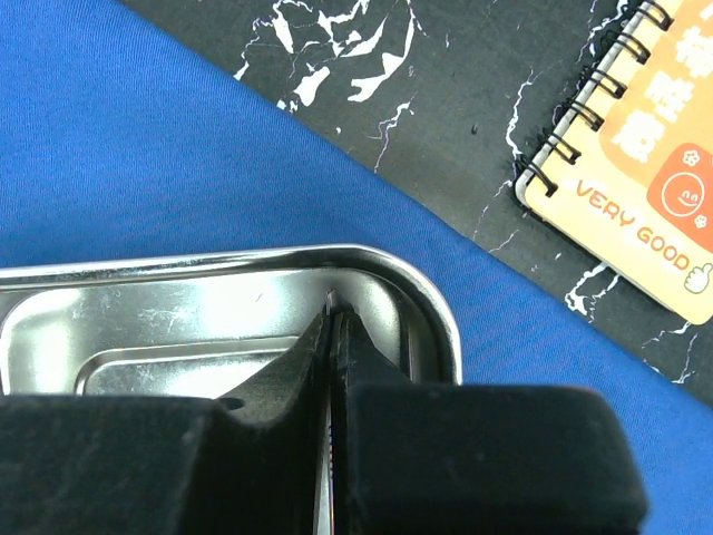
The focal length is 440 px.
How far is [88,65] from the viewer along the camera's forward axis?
14.1cm

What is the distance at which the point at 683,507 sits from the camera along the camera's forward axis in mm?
154

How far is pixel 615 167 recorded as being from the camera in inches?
5.55

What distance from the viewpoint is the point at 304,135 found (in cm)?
14.4

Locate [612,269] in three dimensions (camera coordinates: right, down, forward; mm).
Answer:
(92, -1, 157)

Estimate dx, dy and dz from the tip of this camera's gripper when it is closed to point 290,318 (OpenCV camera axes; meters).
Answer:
(-0.015, -0.001, 0.003)

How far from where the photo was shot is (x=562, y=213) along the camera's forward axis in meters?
0.14

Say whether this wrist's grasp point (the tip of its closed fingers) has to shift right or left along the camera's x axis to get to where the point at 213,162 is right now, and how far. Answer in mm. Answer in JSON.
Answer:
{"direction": "left", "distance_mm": 40}

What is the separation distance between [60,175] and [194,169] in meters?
0.04

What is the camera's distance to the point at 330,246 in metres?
0.12

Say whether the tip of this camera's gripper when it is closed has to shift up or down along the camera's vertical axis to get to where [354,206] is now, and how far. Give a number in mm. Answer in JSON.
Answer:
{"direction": "up", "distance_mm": 38}

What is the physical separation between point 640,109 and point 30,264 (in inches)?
8.21

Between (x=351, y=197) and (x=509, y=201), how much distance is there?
0.184ft

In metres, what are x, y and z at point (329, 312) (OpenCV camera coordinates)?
(-0.010, 0.014, 0.151)

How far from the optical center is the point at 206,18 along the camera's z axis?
0.481 ft

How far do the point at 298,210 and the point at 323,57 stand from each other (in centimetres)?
5.3

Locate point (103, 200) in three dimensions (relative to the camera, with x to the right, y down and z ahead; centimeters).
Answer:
(-8.5, -2.4, 14.6)

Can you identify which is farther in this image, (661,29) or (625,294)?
(625,294)

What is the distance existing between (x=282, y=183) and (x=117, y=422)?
4.78 inches

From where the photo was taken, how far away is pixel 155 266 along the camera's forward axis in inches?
4.50

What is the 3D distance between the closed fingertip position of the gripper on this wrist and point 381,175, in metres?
0.05

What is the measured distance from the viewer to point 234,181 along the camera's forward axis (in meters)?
0.15

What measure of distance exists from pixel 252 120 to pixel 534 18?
0.334 feet
